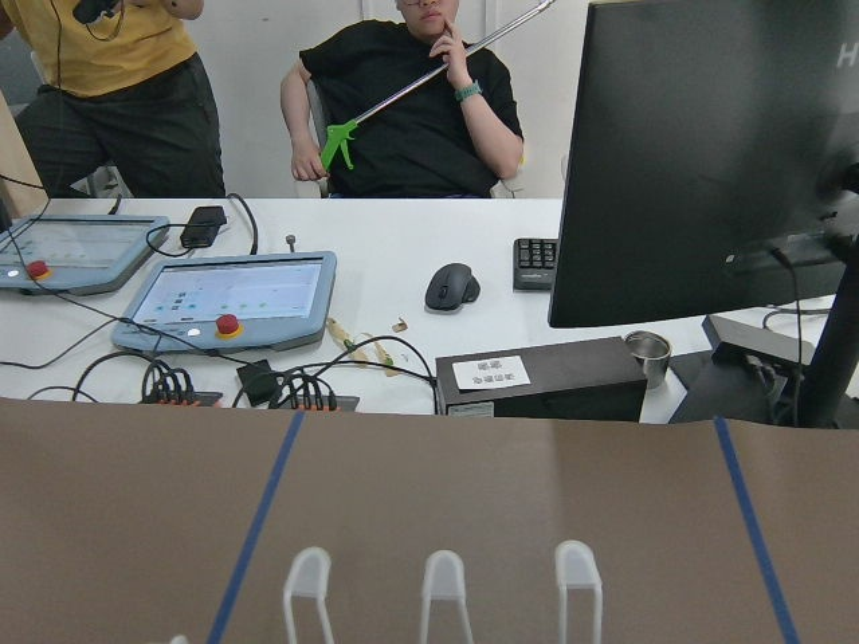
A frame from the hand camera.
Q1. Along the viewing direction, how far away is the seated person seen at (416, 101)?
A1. 154.7 centimeters from the camera.

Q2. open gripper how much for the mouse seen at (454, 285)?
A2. Probably around 8.1 centimeters.

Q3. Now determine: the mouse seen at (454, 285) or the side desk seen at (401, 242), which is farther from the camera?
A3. The side desk is the more distant one.

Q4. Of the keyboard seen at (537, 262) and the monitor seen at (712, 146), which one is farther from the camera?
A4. The keyboard.

